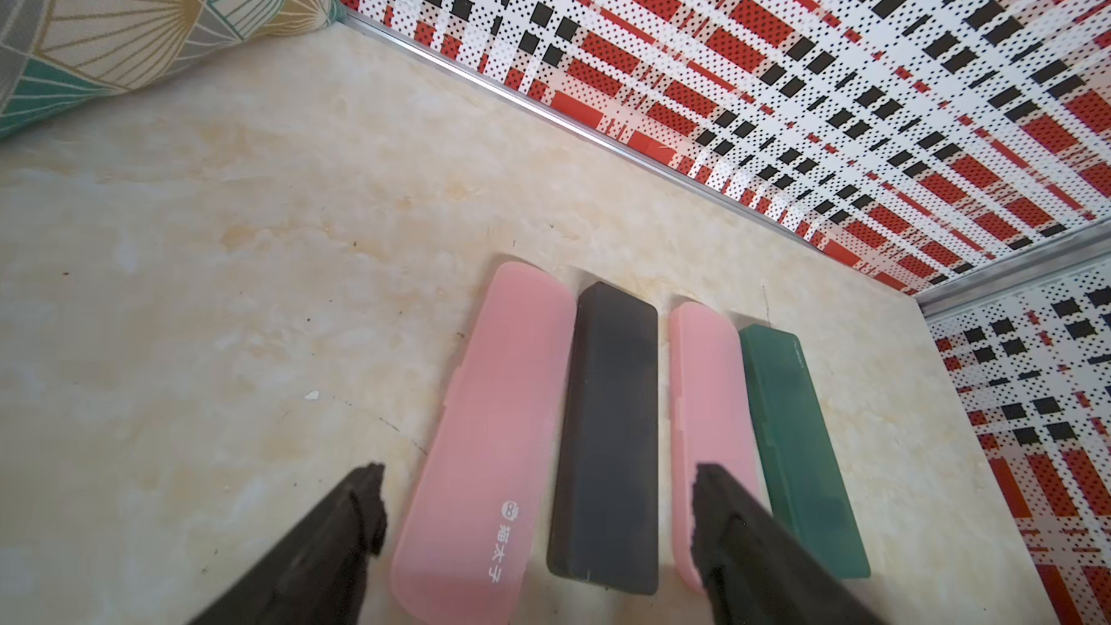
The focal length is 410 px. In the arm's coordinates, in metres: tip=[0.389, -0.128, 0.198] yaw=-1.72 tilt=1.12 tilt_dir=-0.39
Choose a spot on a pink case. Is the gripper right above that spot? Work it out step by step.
Pink case: at (465, 539)
Where the gripper would land: (392, 527)
Offset right in the image ≈ 0.042 m
Offset up in the image ≈ -0.006 m
Image right, in the arm's axes = (cos(yaw), sin(yaw)) = (cos(-1.72), sin(-1.72)) = (-0.149, -0.989)
Image up, in the arm's axes = (-sin(yaw), cos(yaw)) = (0.989, -0.149)
Move = offset right · image right + offset up · image up = 0.042 · (-0.149, -0.989) + (-0.006) · (0.989, -0.149) = (-0.012, -0.041) m
Goal = tip + move = (0.389, -0.128) + (-0.012, -0.041) = (0.377, -0.169) m
Length of the move = √((-0.012)² + (-0.041)²) = 0.043 m
Lined up (within 0.02 m)? 0.043 ≥ 0.02, so no
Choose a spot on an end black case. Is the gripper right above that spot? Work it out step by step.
End black case: at (604, 534)
Where the gripper would land: (392, 527)
Offset right in the image ≈ 0.124 m
Offset up in the image ≈ -0.004 m
Image right, in the arm's axes = (cos(yaw), sin(yaw)) = (cos(-1.72), sin(-1.72)) = (-0.149, -0.989)
Image up, in the arm's axes = (-sin(yaw), cos(yaw)) = (0.989, -0.149)
Move = offset right · image right + offset up · image up = 0.124 · (-0.149, -0.989) + (-0.004) · (0.989, -0.149) = (-0.022, -0.122) m
Goal = tip + move = (0.389, -0.128) + (-0.022, -0.122) = (0.367, -0.250) m
Length of the move = √((-0.022)² + (-0.122)²) = 0.124 m
Lined up (within 0.02 m)? 0.124 ≥ 0.02, so no
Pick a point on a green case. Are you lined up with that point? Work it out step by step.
Green case: at (804, 478)
Where the gripper would land: (392, 527)
Offset right in the image ≈ 0.330 m
Offset up in the image ≈ 0.036 m
Image right, in the arm's axes = (cos(yaw), sin(yaw)) = (cos(-1.72), sin(-1.72)) = (-0.149, -0.989)
Image up, in the arm's axes = (-sin(yaw), cos(yaw)) = (0.989, -0.149)
Move = offset right · image right + offset up · image up = 0.330 · (-0.149, -0.989) + 0.036 · (0.989, -0.149) = (-0.014, -0.332) m
Goal = tip + move = (0.389, -0.128) + (-0.014, -0.332) = (0.375, -0.460) m
Length of the move = √((-0.014)² + (-0.332)²) = 0.332 m
Lined up (within 0.02 m)? 0.332 ≥ 0.02, so no
